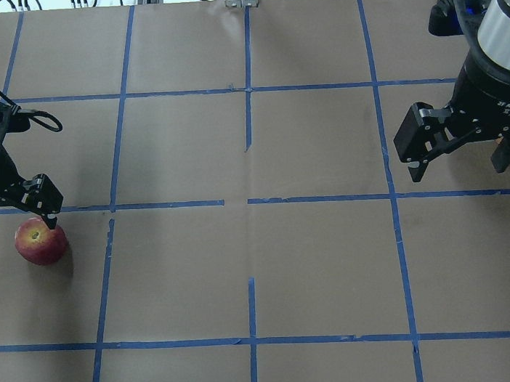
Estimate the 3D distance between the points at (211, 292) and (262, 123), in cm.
33.3
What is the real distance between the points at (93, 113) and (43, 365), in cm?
47.2
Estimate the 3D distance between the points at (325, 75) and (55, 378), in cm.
71.8
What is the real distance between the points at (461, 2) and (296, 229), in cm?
48.0
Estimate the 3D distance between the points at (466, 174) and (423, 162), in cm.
42.1
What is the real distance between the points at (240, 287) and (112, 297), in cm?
21.1
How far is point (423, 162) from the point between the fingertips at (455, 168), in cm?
6.1
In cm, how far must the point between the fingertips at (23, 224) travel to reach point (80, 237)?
12.7
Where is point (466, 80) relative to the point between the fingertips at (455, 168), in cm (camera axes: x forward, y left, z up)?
-12.3, 4.3, 6.4
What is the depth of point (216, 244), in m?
0.859
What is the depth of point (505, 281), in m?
0.802
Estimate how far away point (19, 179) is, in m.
0.677
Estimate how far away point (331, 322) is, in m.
0.792
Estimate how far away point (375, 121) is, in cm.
94.0
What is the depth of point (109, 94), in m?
0.998
